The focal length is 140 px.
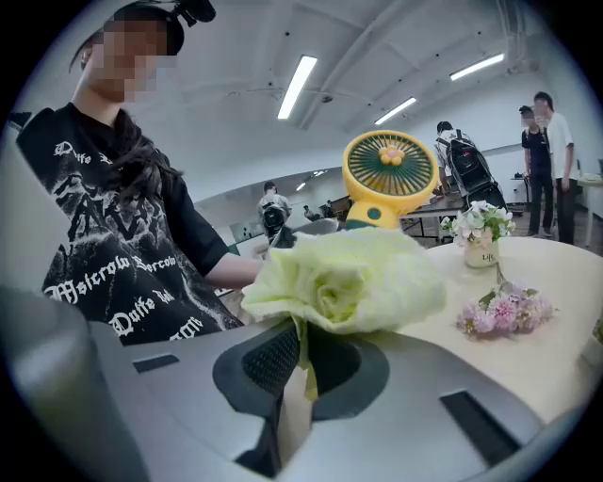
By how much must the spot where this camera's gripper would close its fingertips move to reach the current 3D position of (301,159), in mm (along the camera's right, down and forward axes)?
(-88, -2384, 3470)

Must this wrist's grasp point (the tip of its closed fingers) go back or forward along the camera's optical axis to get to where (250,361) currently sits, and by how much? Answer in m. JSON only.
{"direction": "back", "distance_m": 0.054}

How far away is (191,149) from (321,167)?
3413mm

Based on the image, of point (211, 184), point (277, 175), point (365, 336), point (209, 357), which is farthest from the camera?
point (277, 175)

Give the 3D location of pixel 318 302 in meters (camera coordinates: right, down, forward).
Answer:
(0.010, 0.040, 0.093)

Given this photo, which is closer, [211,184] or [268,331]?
[268,331]

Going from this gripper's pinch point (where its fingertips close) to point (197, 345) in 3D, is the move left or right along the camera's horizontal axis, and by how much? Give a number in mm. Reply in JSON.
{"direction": "left", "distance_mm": 45}

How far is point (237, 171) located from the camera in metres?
2.961

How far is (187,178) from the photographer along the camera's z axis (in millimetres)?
2491

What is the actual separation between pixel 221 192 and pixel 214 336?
3601mm

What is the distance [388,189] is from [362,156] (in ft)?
0.124

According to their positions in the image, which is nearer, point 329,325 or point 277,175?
point 329,325

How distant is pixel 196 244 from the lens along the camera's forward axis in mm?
267

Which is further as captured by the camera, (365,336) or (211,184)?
(211,184)

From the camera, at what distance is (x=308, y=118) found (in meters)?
3.014

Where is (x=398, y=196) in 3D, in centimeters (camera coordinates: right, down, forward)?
(7.1, -3.6, 9.4)

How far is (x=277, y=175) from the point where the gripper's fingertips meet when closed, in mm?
3800

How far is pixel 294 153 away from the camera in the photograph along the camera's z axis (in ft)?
11.378

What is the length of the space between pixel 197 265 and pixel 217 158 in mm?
3629

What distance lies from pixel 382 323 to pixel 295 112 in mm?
4316

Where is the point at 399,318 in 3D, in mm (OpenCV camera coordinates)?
(52, 41, 65)

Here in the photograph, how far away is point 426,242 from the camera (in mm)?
2219

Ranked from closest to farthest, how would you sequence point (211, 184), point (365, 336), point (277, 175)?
point (365, 336) < point (211, 184) < point (277, 175)

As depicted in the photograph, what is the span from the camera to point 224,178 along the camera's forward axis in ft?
9.402

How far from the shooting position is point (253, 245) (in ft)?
9.613

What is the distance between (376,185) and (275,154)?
3.955m

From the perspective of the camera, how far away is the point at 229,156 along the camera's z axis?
110.34 inches
